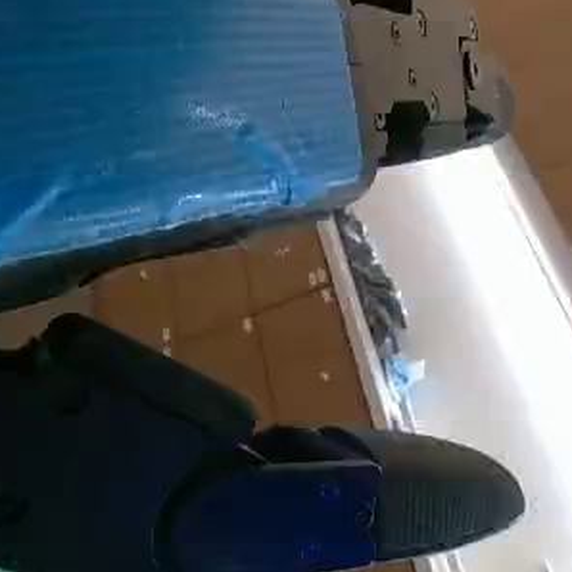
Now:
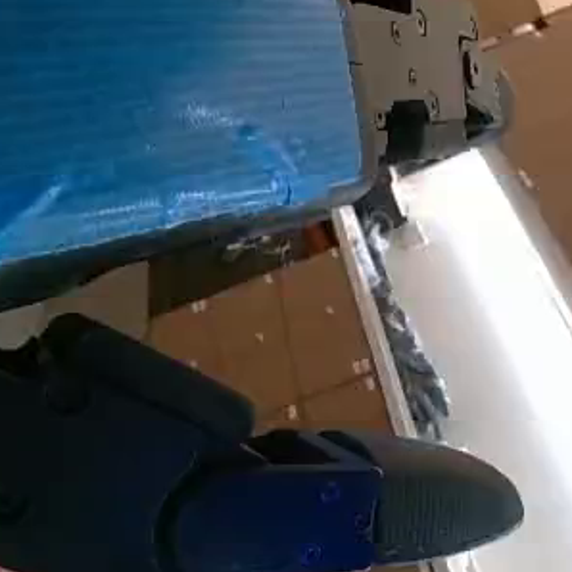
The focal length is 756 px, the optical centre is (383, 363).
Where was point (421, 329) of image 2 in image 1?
[379, 240]
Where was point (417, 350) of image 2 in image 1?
[375, 261]
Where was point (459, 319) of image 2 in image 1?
[418, 230]
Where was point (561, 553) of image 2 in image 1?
[516, 464]
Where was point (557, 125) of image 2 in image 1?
[522, 27]
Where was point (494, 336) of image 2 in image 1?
[453, 248]
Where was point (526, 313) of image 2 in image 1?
[486, 225]
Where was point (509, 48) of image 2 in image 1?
out of view
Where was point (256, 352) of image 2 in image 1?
[209, 263]
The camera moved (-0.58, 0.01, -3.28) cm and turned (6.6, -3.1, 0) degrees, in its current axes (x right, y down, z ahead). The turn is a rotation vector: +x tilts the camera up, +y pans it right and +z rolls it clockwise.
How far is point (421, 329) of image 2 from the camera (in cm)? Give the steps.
Same point in image 1: (379, 240)
Lens distortion: small
Without the rotation = (379, 240) rotated by (-6.6, 3.1, 0) degrees = (420, 328)
Parallax in x = 420 - 421 = -1 px, too small to triangulate
Estimated depth ~ 273.0 cm
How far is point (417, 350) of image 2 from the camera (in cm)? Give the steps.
Same point in image 1: (375, 261)
Lens distortion: small
Without the rotation = (375, 261) rotated by (-6.6, 3.1, 0) degrees = (416, 349)
Parallax in x = 416 - 417 = -1 px, too small to triangulate
Estimated depth ~ 262.9 cm
